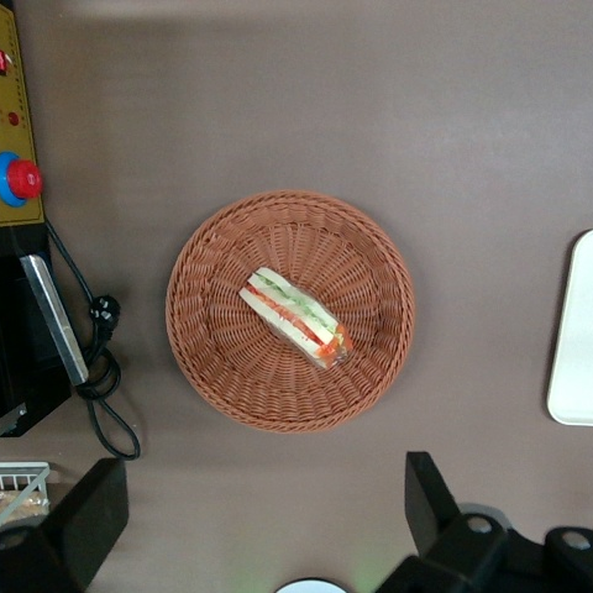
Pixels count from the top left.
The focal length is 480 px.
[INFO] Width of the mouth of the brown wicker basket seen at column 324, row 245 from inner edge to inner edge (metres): 0.28
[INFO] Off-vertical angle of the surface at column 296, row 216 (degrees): 41
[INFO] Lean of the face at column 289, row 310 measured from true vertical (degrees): 37
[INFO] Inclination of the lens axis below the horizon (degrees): 78
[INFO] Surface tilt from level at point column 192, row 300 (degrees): 50
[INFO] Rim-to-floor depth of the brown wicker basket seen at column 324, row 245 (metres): 0.04
